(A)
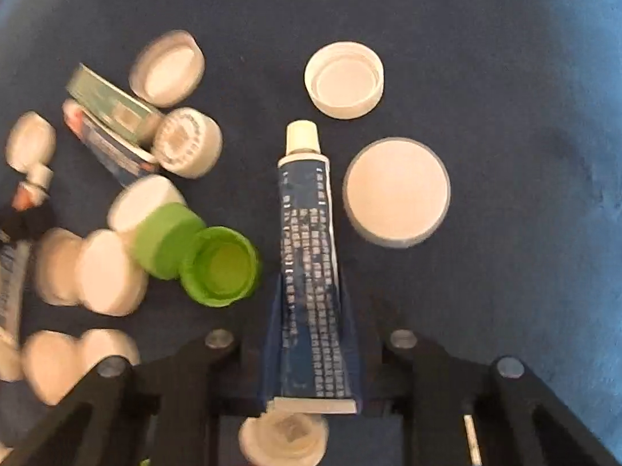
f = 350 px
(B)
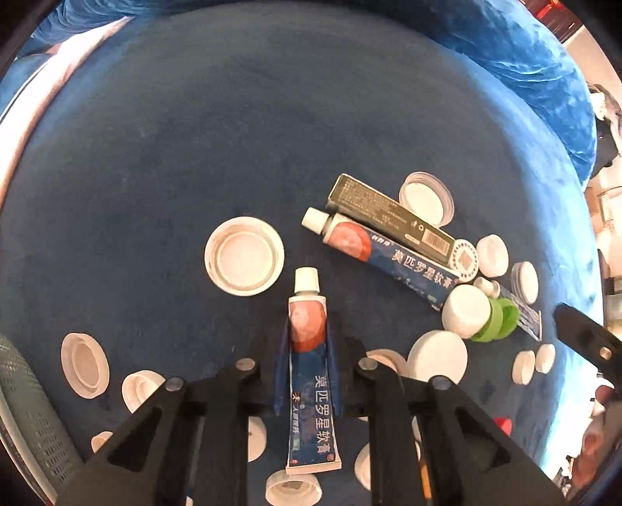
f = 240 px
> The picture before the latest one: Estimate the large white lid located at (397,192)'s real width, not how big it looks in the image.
4.2 cm
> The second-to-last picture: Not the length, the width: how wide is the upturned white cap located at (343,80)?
3.6 cm
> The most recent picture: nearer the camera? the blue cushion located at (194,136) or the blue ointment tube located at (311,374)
the blue ointment tube
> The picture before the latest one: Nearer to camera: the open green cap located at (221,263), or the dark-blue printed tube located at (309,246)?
the dark-blue printed tube
